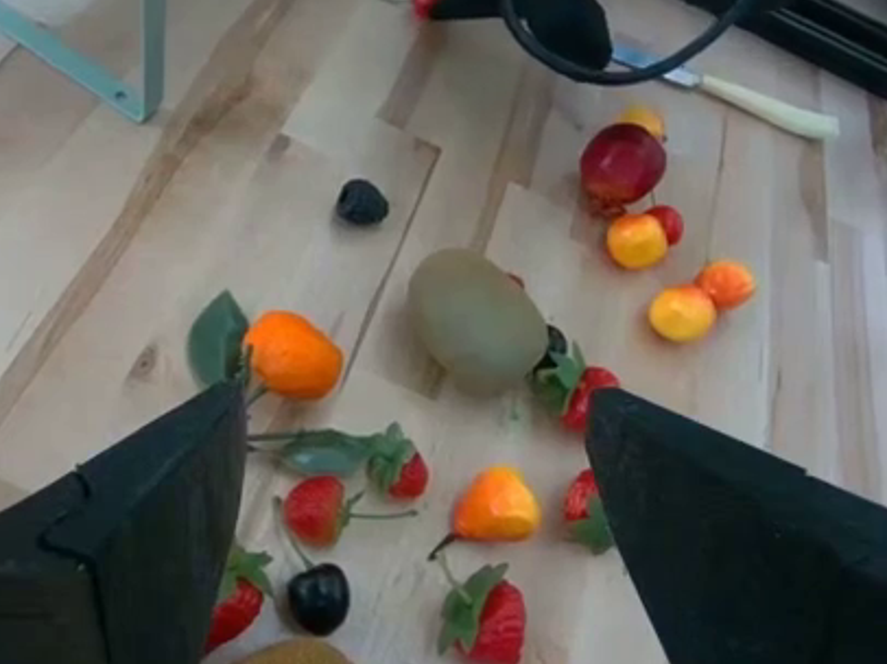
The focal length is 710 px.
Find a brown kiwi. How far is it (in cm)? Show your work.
Position in the image: (481, 317)
Edge pixels: (422, 261), (526, 375)
Span in pixels = √((526 - 422)² + (375 - 261)²) = 154 px
Actual span ≈ 7.2 cm
Distance = focal length · actual span / span in pixels = 710 · 7.2 / 154 = 33.2 cm
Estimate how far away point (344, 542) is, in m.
0.29
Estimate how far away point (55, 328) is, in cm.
30.4
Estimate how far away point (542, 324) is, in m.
0.33
